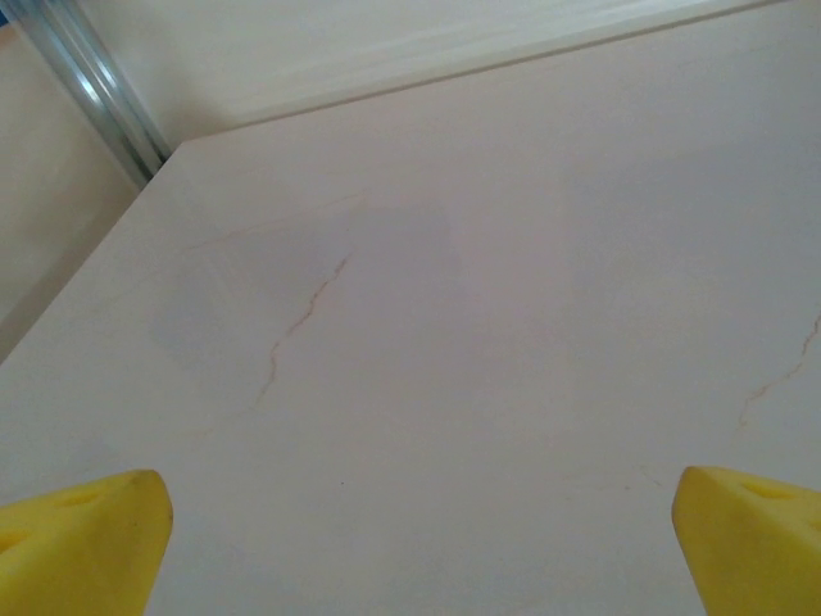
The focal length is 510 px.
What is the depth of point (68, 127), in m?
0.420
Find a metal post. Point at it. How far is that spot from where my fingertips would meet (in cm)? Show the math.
Where the fingertips would meet: at (419, 495), depth ≈ 9.4 cm
Metal post: at (96, 84), depth ≈ 43.7 cm
Ahead = object depth - fingertip depth = 43.7 - 9.4 = 34.3 cm
Right of the fingertips ≈ -27.7 cm
Down from the fingertips ≈ -23.0 cm
Distance = √(ahead² + right² + down²) = √(34.3² + (-27.7)² + (-23.0)²) = 49.7 cm
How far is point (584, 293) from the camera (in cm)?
21.3
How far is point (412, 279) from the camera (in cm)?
24.7
